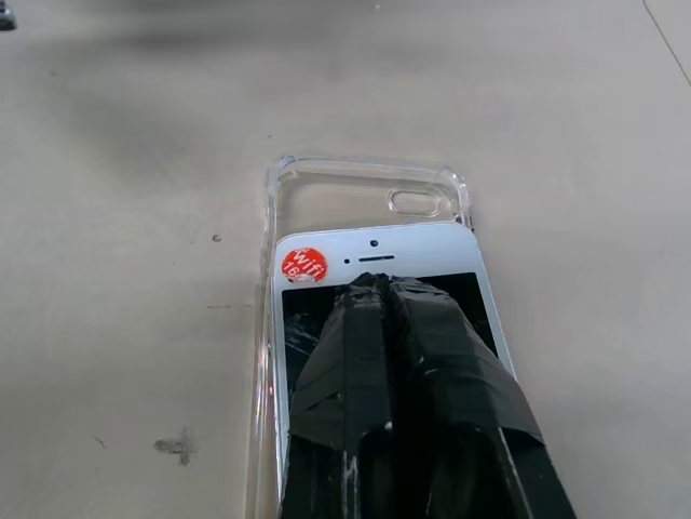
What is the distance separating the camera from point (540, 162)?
14.3cm

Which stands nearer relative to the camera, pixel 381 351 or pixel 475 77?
pixel 381 351

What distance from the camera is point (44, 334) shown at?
0.099 metres

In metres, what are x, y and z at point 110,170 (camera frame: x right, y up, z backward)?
(-0.064, 0.025, -0.119)

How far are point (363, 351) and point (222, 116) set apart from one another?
0.099 metres

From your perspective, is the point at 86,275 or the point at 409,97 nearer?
the point at 86,275

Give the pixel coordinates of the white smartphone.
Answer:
(371, 266)

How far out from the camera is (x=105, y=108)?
0.411ft

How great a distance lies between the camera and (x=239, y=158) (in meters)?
0.127

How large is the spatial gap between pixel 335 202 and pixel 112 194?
62 mm

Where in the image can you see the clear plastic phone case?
(355, 183)

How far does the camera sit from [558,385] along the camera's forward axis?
11.0cm

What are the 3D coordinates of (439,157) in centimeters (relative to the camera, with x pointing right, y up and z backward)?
(3.3, 3.3, -13.9)

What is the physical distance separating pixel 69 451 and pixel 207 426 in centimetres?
2.8

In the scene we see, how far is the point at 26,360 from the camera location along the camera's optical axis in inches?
3.78

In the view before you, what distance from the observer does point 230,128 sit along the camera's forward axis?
0.131 metres

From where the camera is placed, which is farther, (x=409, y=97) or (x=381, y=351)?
(x=409, y=97)

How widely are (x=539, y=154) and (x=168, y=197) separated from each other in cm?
12.0

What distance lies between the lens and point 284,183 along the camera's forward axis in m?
0.127
